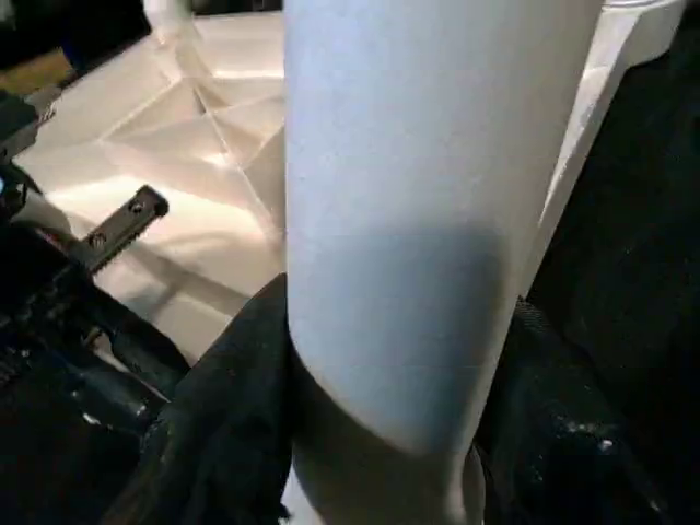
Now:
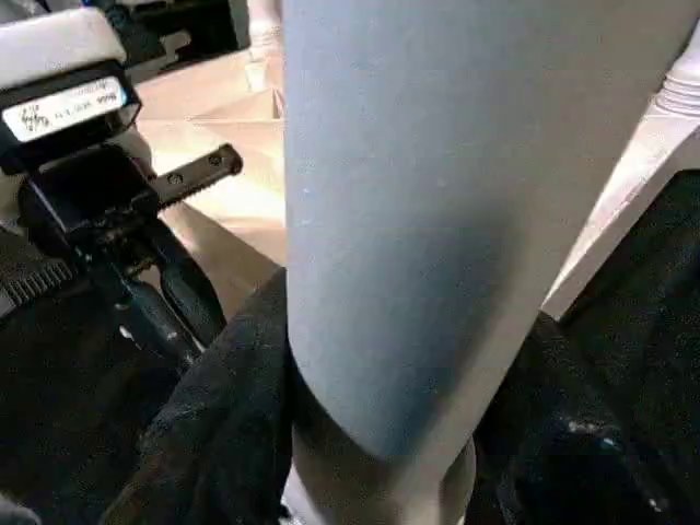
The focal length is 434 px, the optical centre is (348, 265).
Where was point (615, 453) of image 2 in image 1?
on the gripper
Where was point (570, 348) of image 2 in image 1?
on the gripper
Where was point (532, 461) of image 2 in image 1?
on the gripper
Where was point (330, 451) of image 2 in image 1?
on the gripper
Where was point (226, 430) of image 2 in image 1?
on the gripper
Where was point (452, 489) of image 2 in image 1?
on the gripper
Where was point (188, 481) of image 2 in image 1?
on the gripper
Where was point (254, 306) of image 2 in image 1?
on the gripper
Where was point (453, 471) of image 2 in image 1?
on the gripper
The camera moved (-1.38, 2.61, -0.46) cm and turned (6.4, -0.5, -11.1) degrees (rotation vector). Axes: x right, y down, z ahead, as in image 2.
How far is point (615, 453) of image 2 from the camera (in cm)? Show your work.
In image 1: it moves with the camera, so can't triangulate
Depth ≈ 5.4 cm
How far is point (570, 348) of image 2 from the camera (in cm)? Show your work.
In image 1: it moves with the camera, so can't triangulate
Depth ≈ 7.1 cm
